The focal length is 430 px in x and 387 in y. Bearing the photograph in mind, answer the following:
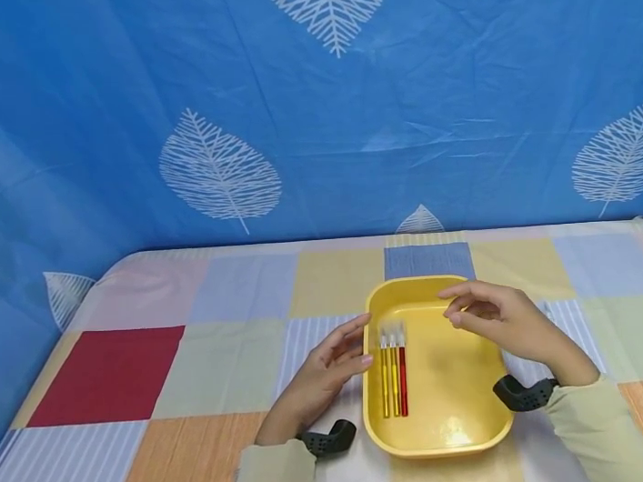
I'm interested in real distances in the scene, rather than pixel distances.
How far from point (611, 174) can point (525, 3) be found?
34.2cm

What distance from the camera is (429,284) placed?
0.588m

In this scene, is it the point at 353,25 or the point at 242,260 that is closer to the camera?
the point at 353,25

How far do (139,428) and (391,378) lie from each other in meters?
0.304

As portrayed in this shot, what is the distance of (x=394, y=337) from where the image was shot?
589 millimetres

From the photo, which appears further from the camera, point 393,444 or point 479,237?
point 479,237

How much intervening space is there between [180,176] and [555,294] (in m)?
0.590

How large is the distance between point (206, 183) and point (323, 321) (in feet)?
0.937

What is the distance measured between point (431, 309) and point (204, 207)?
0.397 m

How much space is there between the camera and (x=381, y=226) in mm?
745

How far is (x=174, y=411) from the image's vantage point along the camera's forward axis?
0.589 m

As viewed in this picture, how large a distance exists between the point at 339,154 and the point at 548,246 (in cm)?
38.5

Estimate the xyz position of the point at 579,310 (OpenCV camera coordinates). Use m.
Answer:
(0.373, 0.116, 0.567)

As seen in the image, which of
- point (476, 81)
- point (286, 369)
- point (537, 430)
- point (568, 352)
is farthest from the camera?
point (286, 369)

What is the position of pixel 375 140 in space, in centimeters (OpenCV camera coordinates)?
(7.5, -16.0, 60.2)

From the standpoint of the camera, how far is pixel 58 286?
721 mm

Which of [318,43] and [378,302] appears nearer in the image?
[318,43]

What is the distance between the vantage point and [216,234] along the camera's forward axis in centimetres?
78.0

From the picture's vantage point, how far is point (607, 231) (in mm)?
653

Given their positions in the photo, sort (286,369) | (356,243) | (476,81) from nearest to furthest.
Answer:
(476,81), (286,369), (356,243)

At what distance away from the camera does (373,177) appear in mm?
661

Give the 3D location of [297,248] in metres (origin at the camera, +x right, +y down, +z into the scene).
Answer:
(-0.039, 0.014, 0.753)

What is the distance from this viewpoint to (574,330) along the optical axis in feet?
1.803
